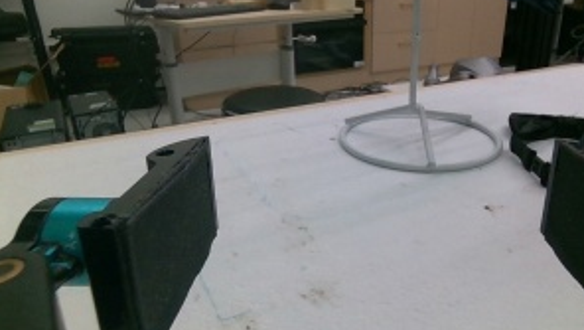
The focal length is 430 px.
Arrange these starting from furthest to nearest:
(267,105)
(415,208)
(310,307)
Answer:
(267,105)
(415,208)
(310,307)

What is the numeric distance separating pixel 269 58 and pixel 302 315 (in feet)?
6.371

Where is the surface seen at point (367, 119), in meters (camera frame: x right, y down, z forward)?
(0.075, -0.044, 0.412)

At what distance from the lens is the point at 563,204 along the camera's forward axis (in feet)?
0.256

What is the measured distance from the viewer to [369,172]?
31.0cm

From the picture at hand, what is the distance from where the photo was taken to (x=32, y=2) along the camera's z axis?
89.38 inches

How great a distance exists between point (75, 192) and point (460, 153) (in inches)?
11.18

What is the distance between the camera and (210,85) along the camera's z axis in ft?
6.345

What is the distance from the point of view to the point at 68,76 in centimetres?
248.0

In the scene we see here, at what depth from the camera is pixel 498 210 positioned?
0.828 ft

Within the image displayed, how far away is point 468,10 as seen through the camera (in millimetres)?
3091

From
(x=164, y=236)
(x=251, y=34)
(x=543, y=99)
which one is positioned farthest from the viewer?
(x=251, y=34)

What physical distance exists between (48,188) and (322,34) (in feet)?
8.485

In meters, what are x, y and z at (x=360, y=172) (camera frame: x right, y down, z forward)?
(0.050, 0.006, 0.311)

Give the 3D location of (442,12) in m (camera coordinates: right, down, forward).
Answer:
(1.115, -1.123, 3.011)

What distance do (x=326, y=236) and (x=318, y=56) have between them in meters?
2.653

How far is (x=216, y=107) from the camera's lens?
202.2 cm

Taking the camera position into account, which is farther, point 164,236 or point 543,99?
point 543,99

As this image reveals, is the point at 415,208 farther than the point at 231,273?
Yes

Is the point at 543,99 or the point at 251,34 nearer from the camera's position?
the point at 543,99

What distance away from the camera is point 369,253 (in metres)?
0.223

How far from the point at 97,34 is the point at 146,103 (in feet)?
1.505
